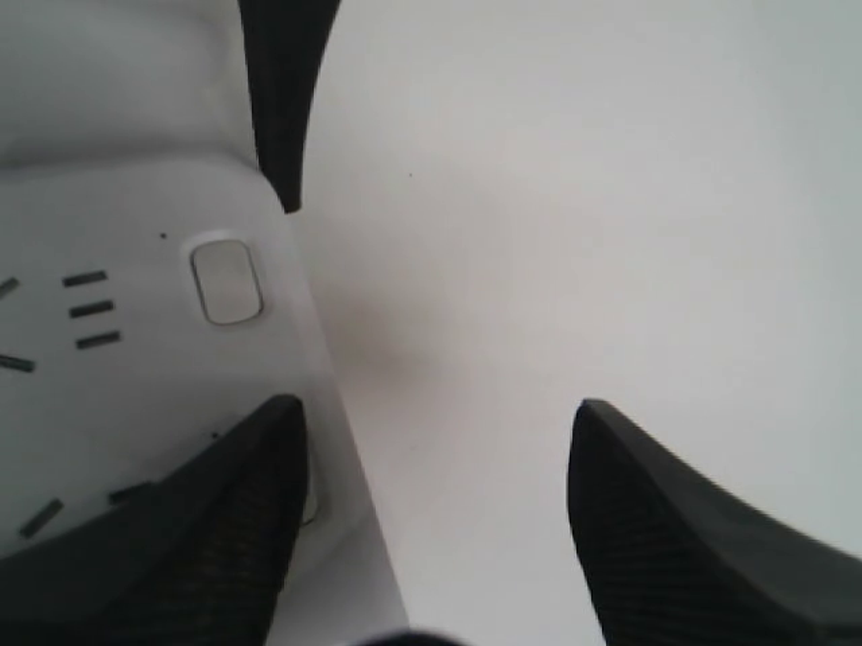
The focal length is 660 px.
Operator: If I wanted my jaws lined up with the strip at x=90, y=342, how far would I slide sideways?
Robot: 61 mm to the left, roughly.
Operator: Along the gripper's pointing direction, how far is the fingertip plane from the strip at x=90, y=342?
Robot: Around 7 mm to go.
Operator: How much do I need to move up or down, in my own frame, to center the gripper on the strip at x=90, y=342?
Robot: About 24 mm up.
